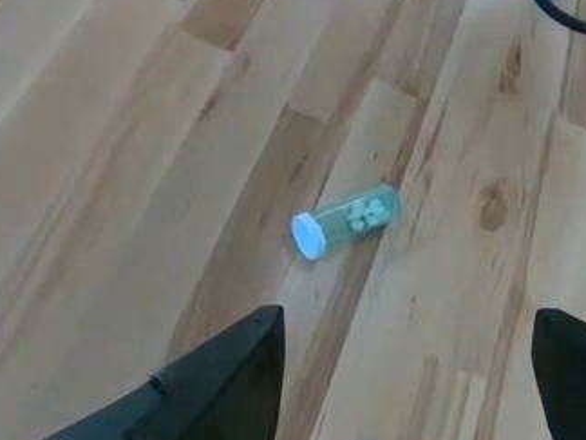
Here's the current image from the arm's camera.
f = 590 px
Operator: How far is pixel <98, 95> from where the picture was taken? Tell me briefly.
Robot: I'd estimate 36 centimeters.
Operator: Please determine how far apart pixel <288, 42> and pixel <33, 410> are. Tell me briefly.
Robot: Roughly 26 centimeters in a straight line.
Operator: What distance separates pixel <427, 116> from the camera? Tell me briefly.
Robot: Roughly 39 centimeters.
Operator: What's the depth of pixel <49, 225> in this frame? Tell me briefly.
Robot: The camera is 33 centimeters from pixel <49, 225>.
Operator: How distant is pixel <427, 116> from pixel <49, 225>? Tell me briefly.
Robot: It's about 24 centimeters.
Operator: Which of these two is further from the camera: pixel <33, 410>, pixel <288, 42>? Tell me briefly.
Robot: Probably pixel <288, 42>.
